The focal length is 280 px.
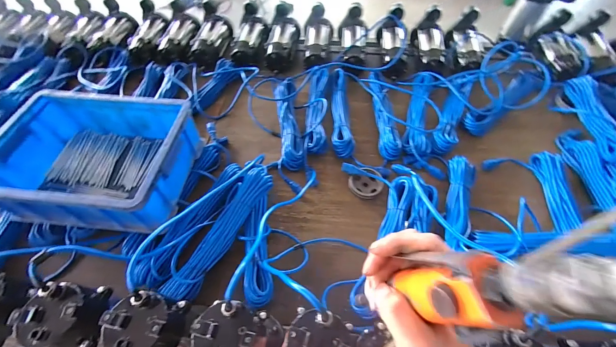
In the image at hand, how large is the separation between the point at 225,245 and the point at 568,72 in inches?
48.49

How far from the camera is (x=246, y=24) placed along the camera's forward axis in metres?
1.167

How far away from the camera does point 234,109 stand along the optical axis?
953 mm

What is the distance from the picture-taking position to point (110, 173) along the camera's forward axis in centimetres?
74.2

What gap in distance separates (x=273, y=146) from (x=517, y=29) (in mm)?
1011

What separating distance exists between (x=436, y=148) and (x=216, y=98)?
751 millimetres

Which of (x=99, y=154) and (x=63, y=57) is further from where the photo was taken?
(x=63, y=57)

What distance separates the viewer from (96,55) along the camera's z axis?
1.087 m

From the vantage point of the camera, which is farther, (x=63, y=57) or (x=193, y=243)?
(x=63, y=57)

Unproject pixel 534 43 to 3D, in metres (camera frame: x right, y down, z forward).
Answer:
(0.892, -0.509, 1.085)

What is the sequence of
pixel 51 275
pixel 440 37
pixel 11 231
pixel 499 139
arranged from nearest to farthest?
pixel 51 275 → pixel 11 231 → pixel 499 139 → pixel 440 37

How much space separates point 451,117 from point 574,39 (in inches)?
24.25

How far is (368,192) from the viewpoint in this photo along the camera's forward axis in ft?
2.441

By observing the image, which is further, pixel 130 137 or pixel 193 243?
pixel 130 137

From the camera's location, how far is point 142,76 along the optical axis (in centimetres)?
102.4

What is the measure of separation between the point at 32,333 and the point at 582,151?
1251 mm

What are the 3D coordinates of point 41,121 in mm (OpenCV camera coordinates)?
(-697, -137, 722)

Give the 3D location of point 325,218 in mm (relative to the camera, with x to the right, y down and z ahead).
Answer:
(44, 117, 715)

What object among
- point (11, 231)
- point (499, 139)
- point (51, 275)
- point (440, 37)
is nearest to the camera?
point (51, 275)

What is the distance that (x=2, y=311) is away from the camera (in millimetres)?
417

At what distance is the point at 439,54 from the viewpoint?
0.978 m

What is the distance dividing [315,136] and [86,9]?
125.4cm

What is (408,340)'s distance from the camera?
18.6 cm
